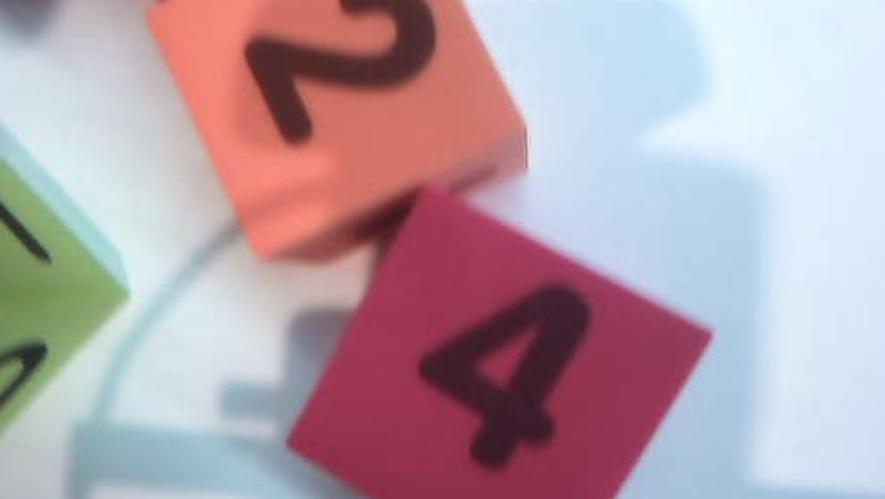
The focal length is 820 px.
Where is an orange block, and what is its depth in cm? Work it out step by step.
Position in the image: (331, 64)
Endpoints: (205, 140), (465, 11)
Apparent size = √((465 − 205)² + (140 − 11)²) = 290 px
Physical size ≈ 4.9 cm
Depth = focal length × physical size ÷ apparent size = 820 × 4.9 ÷ 290 = 13.9 cm
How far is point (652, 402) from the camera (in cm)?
12.6
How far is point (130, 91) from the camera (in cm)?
20.1
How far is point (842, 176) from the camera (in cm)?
16.6
